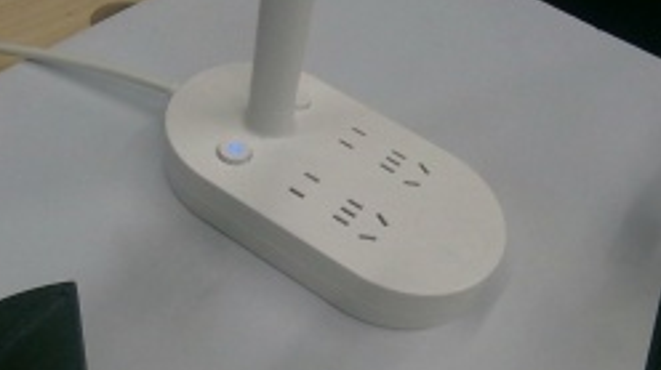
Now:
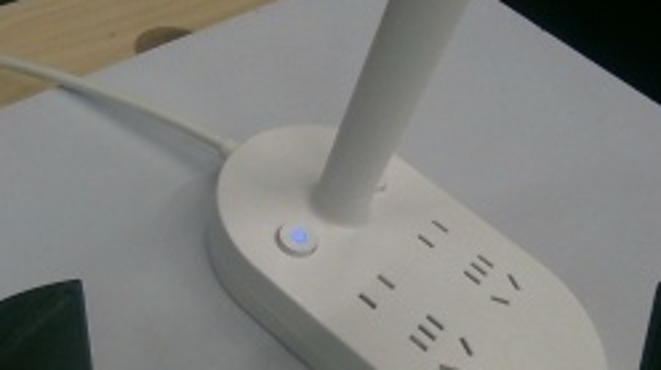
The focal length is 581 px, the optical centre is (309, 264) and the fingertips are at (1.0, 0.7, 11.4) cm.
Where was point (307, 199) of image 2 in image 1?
[241, 121]
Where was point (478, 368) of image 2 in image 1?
[393, 234]
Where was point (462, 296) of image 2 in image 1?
[378, 183]
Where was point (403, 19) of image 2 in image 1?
out of view
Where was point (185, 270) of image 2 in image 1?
[148, 193]
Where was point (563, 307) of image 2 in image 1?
[468, 184]
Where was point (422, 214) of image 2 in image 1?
[342, 123]
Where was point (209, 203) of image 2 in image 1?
[161, 135]
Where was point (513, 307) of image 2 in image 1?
[423, 187]
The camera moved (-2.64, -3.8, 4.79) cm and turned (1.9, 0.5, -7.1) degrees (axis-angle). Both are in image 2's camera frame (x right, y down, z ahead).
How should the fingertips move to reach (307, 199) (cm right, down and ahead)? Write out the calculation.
Same point in image 1: (241, 121)
Lens distortion: small
Corrected for the turn = (241, 121) rotated by (-1.9, -0.5, 7.1) degrees = (253, 134)
Shift in y = 134 - 199 = -65 px
Pixels from centre = 134 - 264 = -130 px
Depth = (focal length * move down - pixels from centre * move ahead) / shift = (581 * (-3.8) - (-130) * 4.79) / (-65) = (-2207.8 - (-622.7)) / (-65) = -1585.1 / (-65) = 24.4 cm
Right of the camera = (x - centre x) * depth / focal length = (307 - 309) * 24.4 / 581 = -0.1 cm
Down from the camera = (y - centre y) * depth / focal length = (199 - 264) * 24.4 / 581 = -2.7 cm
From the fingertips = (right, down, depth) - fingertips = (-0.1, -2.7, 24.4) - (1.0, 0.7, 11.4) = (-1.1, -3.4, 13.0) cm
If I closed now, would that point be between the fingertips? no
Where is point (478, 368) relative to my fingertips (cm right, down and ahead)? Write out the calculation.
Same point in image 1: (393, 234)
Lens distortion: small
Corrected for the turn = (393, 234) rotated by (-1.9, -0.5, 7.1) degrees = (390, 264)
Shift in y = 264 - 368 = -104 px
Pixels from centre = 264 - 264 = 0 px
Depth = (focal length * move down - pixels from centre * move ahead) / shift = (581 * (-3.8) - 0 * 4.79) / (-104) = (-2207.8 - 0) / (-104) = -2207.8 / (-104) = 21.2 cm
Right of the camera = (x - centre x) * depth / focal length = (478 - 309) * 21.2 / 581 = 6.2 cm
Down from the camera = (y - centre y) * depth / focal length = (368 - 264) * 21.2 / 581 = 3.8 cm
From the fingertips = (right, down, depth) - fingertips = (6.2, 3.8, 21.2) - (1.0, 0.7, 11.4) = (5.2, 3.1, 9.8) cm
If I closed now, would that point be between the fingertips? no
